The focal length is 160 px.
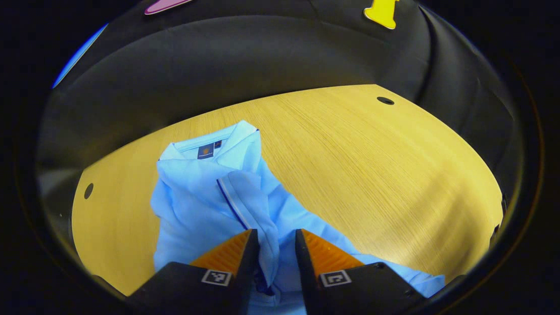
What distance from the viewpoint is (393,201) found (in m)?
0.155

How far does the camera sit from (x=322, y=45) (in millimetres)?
272

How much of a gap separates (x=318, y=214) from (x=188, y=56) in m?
0.336

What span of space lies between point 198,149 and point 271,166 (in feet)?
0.446

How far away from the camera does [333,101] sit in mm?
345

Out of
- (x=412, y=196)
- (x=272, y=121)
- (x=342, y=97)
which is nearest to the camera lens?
(x=412, y=196)

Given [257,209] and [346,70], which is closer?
[257,209]

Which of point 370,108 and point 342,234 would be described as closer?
point 342,234

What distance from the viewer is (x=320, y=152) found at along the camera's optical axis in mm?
224

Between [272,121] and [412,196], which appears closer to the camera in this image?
[412,196]

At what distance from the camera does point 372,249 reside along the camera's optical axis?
0.118m

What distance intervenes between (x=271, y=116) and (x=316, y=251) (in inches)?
10.55

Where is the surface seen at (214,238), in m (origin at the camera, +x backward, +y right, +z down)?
(-0.132, -0.065, 0.091)

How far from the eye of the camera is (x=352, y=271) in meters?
0.060

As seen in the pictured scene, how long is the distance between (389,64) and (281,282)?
2.307 feet

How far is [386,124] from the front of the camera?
0.276 m

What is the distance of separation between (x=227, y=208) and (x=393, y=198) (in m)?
0.196

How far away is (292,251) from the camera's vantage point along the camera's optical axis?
12.4 centimetres

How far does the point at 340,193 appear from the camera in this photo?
0.571ft

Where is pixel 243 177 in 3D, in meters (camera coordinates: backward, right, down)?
(-0.172, -0.040, 0.024)

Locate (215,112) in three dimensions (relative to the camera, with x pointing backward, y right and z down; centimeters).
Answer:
(-32.9, -14.5, -11.5)

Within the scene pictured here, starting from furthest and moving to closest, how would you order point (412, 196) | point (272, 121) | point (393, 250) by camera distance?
point (272, 121) → point (412, 196) → point (393, 250)

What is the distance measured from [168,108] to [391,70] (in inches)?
28.43
